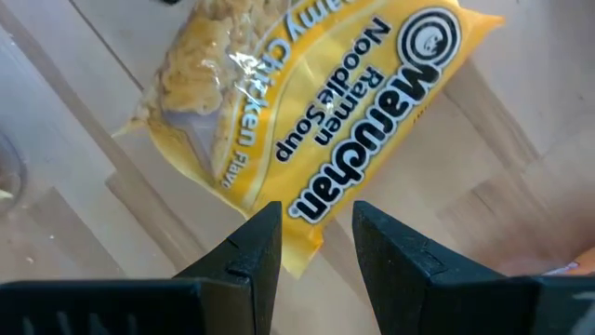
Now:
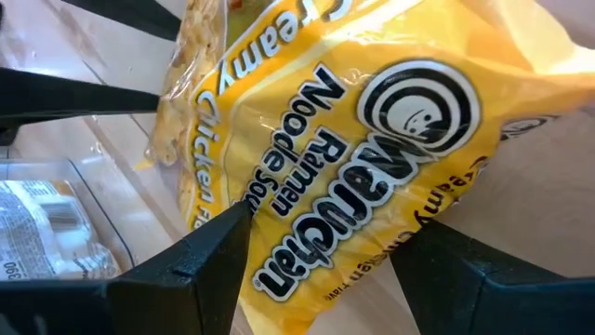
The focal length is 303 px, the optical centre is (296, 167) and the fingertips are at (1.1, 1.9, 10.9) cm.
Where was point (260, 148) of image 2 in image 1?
[316, 86]
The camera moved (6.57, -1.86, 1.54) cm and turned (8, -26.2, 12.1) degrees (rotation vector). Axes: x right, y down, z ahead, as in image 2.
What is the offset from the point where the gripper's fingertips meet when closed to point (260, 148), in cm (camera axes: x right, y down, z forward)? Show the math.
In image 1: (316, 86)
Lens distortion: small
With the camera's turn undone = (316, 86) rotated by (-8, 26.2, -12.1) degrees = (451, 104)
Parallax in x = 451 − 260 = 191 px
Pixels from centre = 451 − 296 = 155 px
Depth = (focal length × move right − pixels from centre × move ahead) ÷ parallax = (303 × 6.57 − 155 × 1.54) ÷ 191 = (1990.71 − 238.7) ÷ 191 = 1752.01 ÷ 191 = 9.2 cm
Right of the camera = (x − centre x) × depth ÷ focal length = (260 − 296) × 9.2 ÷ 303 = -1.1 cm
Down from the camera = (y − centre y) × depth ÷ focal length = (148 − 167) × 9.2 ÷ 303 = -0.6 cm
Offset = (right, down, depth) − fingertips = (-1.1, -0.6, 9.2) − (1.1, 1.9, 10.9) = (-2.2, -2.5, -1.7) cm
Between the fingers? no
